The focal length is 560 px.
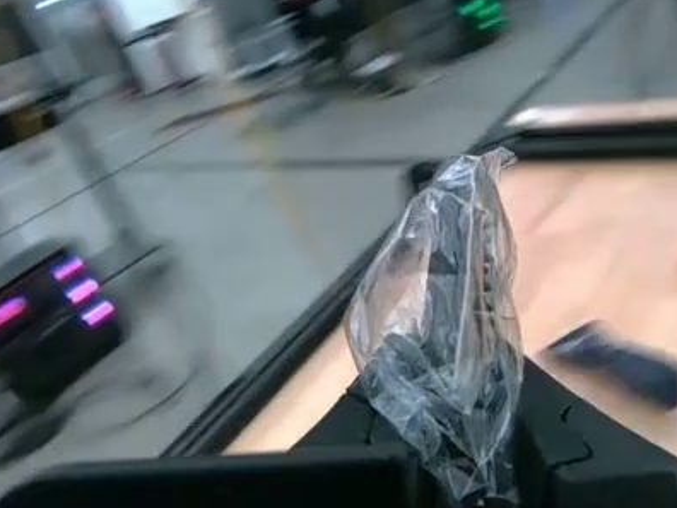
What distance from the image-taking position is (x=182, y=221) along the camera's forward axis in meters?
3.568

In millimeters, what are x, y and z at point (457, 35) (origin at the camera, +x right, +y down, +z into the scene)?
(1067, -1955, 4839)

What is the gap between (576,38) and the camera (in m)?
4.075

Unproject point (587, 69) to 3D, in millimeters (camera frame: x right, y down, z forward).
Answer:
(1602, -1190, 3399)

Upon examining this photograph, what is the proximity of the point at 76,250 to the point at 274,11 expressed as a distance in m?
2.944

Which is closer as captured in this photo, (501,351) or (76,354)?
(501,351)

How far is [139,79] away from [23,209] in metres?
1.769

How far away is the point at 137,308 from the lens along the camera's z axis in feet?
9.028

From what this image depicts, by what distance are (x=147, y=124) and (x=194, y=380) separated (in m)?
3.610

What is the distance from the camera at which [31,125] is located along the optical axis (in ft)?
8.097

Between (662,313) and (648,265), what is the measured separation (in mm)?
63

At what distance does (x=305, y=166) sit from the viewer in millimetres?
3688

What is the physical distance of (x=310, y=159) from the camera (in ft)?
12.442

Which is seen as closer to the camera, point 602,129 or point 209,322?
point 602,129

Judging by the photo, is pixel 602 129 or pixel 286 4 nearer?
pixel 602 129

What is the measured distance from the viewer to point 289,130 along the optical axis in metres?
4.603

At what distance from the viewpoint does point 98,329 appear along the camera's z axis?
8.021 ft
